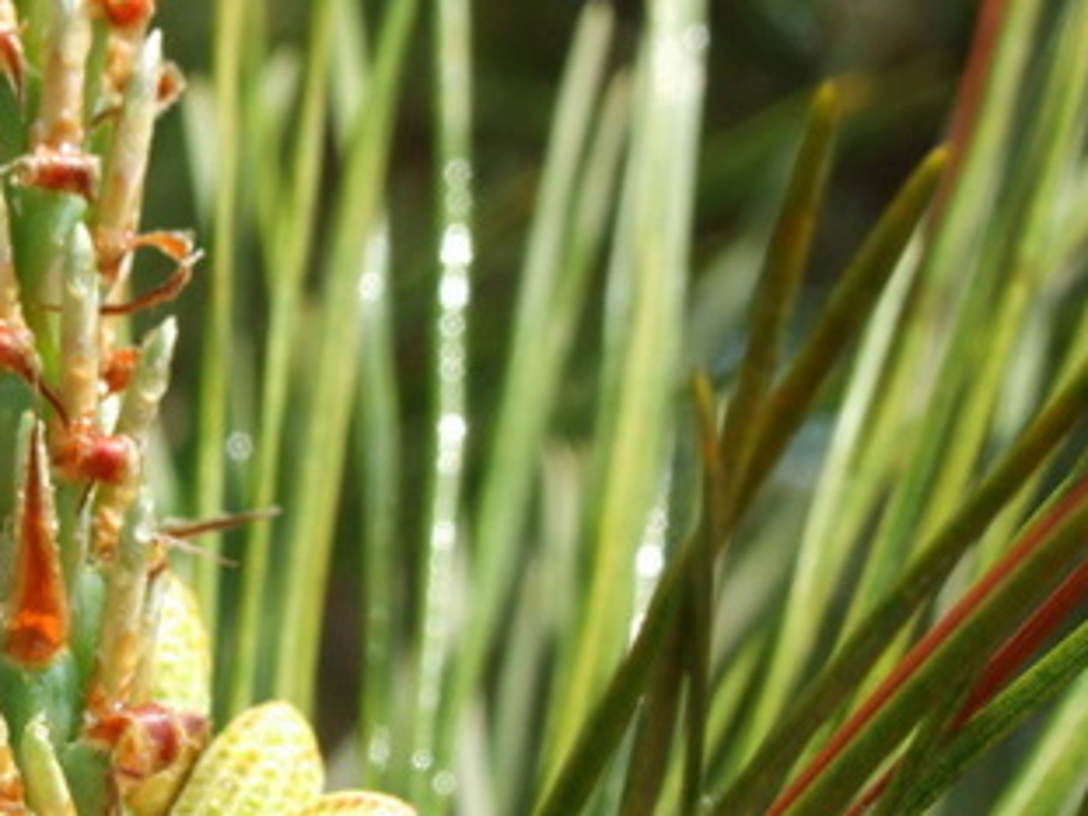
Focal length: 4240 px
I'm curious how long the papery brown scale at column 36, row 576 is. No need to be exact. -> 1 centimetre
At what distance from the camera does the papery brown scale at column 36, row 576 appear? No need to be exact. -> 20 centimetres
